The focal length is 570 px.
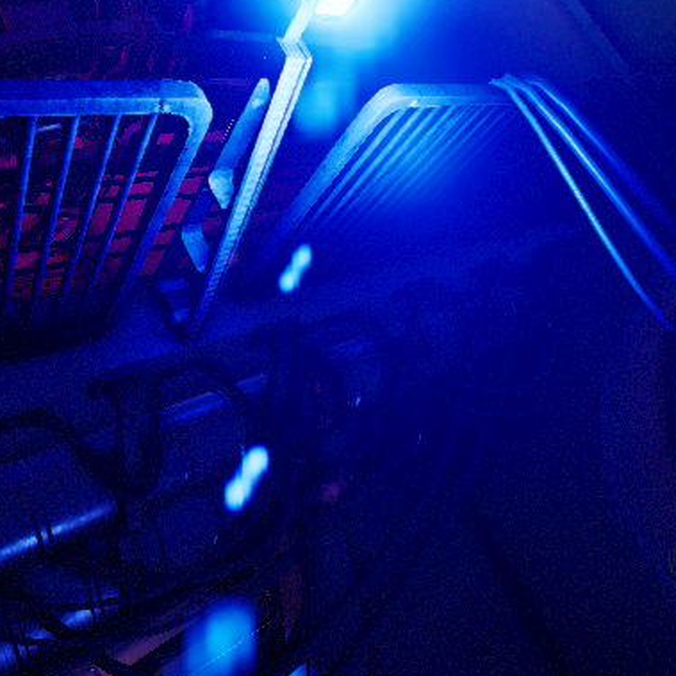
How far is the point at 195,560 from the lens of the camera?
5973mm

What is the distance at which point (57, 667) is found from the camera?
175 inches

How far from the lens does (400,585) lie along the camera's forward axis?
6.65 metres

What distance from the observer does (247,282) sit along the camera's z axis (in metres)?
4.61

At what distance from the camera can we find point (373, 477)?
741cm

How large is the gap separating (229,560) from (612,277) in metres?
6.86

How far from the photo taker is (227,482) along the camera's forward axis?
6267 mm

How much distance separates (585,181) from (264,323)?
488cm

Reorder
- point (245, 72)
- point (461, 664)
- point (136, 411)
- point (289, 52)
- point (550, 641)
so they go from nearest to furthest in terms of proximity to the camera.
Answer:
point (289, 52) < point (136, 411) < point (245, 72) < point (461, 664) < point (550, 641)

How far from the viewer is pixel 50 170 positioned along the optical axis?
14.9 ft

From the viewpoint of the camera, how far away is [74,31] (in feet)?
21.2

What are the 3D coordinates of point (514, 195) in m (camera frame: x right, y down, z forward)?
(1.80, -1.48, 6.30)

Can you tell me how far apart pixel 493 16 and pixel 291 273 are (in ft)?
21.7

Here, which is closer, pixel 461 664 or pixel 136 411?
pixel 136 411

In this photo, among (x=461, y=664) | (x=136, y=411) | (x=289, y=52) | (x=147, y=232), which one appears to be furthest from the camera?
(x=461, y=664)

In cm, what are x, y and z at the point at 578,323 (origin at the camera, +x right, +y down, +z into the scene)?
(370, -20, 949)

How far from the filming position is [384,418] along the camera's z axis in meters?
7.71

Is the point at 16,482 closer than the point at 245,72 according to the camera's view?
Yes

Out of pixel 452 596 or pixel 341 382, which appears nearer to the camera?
pixel 341 382

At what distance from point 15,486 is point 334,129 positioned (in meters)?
9.25

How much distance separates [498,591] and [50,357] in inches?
413

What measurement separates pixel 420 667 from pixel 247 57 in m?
10.5

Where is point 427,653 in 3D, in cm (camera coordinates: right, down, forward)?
(150, 555, 1003)
